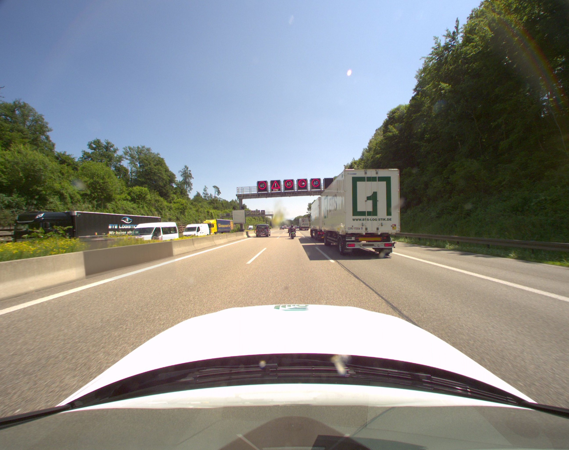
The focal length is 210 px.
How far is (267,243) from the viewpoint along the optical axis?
1917 centimetres

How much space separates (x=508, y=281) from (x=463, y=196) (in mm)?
19974

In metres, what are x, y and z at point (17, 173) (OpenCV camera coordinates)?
(-30.54, -5.53, 23.99)

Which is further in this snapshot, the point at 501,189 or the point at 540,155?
the point at 501,189

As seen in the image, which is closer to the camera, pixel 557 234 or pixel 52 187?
pixel 557 234

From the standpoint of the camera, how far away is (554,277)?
584 cm

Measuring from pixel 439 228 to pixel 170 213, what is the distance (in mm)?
55052

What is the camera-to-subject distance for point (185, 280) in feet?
20.3

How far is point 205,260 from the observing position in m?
9.73

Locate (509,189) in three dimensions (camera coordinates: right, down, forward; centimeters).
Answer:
(1757, -273, 1696)

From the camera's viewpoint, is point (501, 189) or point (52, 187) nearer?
point (501, 189)

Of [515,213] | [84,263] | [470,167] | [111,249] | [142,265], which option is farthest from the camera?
[470,167]

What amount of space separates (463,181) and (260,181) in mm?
23373

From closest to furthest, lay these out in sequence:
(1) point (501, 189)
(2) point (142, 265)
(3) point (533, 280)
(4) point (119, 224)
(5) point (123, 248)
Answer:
(3) point (533, 280) < (5) point (123, 248) < (2) point (142, 265) < (1) point (501, 189) < (4) point (119, 224)

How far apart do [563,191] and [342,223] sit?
1328cm

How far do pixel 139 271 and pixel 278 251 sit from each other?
7110 mm

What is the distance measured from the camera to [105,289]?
5.50 metres

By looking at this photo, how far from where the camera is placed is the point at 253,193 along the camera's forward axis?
3072cm

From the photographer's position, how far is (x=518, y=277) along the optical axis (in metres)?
5.94

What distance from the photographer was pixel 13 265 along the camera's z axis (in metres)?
5.00

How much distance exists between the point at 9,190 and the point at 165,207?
28262 millimetres

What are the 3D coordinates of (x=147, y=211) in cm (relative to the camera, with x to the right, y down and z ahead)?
(-2962, -246, 4471)

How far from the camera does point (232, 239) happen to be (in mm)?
22491
